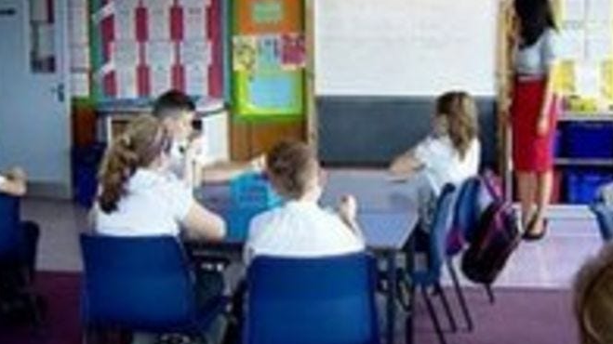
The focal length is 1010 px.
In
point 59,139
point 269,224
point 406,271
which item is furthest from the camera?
point 59,139

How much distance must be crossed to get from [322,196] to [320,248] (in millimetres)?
877

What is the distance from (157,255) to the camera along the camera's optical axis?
3236 mm

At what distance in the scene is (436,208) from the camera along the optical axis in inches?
154

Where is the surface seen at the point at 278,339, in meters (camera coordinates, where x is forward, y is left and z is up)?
(3.09, 0.08, -0.51)

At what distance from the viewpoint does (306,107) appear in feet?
26.6

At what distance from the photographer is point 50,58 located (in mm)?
8858

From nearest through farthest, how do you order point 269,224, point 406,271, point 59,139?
point 269,224 < point 406,271 < point 59,139

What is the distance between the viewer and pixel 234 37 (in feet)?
27.1

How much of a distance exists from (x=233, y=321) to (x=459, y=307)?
1685 mm

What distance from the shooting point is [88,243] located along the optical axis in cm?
328

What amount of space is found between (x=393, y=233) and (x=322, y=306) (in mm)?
471

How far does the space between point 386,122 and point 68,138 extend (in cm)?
287

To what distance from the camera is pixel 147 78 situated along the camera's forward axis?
8.55 m

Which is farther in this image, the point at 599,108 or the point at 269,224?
the point at 599,108

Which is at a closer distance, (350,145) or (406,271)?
(406,271)

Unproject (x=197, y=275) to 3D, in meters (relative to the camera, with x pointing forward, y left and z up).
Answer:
(3.65, 0.39, -0.37)

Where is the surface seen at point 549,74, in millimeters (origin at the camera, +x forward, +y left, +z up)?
(6666, -1617, 648)

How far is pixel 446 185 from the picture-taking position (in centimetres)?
399

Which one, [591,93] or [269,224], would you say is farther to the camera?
[591,93]

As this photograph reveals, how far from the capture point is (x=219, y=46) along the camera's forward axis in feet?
27.3

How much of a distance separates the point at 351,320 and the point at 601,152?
190 inches

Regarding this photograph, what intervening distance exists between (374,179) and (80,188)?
459cm
